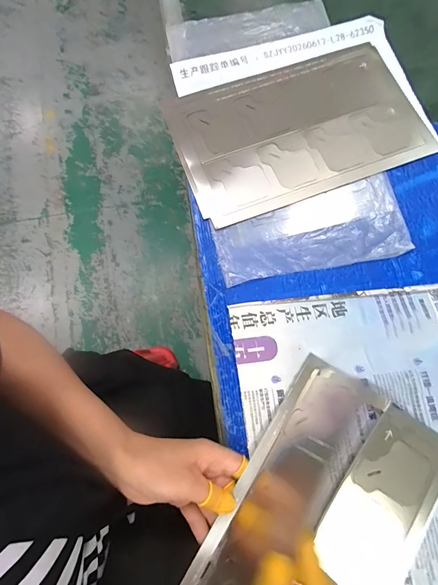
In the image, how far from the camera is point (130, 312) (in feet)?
3.696

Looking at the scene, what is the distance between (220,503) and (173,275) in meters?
0.923

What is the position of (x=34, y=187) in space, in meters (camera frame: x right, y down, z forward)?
(-0.719, -0.405, 1.234)

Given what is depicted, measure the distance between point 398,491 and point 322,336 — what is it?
16.0 centimetres

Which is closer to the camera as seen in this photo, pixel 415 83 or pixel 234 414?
pixel 234 414

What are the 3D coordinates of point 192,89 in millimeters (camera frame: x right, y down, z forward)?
(-36, -266, 427)

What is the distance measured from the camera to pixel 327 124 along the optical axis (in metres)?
0.411

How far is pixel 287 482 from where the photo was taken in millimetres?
316

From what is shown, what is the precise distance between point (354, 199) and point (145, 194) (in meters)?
1.009

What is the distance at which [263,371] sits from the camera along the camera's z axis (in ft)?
1.100

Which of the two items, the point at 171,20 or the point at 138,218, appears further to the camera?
the point at 138,218

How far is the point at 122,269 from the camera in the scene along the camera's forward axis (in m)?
1.167

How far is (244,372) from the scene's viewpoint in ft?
1.097

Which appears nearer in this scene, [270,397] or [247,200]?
[270,397]

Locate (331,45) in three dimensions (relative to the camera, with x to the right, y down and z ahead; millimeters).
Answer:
(153, -335, 449)

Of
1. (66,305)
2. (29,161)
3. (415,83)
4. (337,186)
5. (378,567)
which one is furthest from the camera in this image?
(29,161)

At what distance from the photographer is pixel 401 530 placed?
29.2 cm

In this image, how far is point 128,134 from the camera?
133.2 centimetres

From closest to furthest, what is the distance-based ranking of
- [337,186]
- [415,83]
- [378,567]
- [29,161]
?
[378,567], [337,186], [415,83], [29,161]

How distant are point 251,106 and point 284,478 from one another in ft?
1.436

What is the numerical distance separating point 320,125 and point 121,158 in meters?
1.076

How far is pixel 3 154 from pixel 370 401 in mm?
1532

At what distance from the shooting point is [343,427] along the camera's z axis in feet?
1.053
